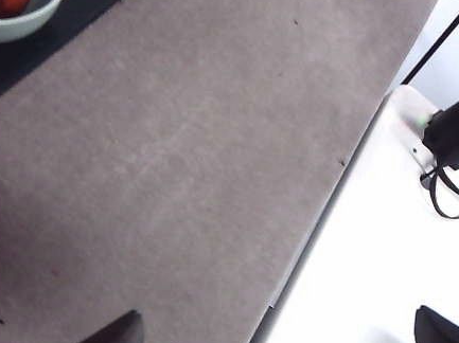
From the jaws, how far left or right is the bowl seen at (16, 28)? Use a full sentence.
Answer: The off-center distance of the bowl seen at (16, 28) from the gripper centerline is 17.9 centimeters left.
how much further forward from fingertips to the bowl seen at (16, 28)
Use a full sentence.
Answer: Moving straight along its axis, the tool tip reaches the level of the bowl seen at (16, 28) after 24.2 centimeters.
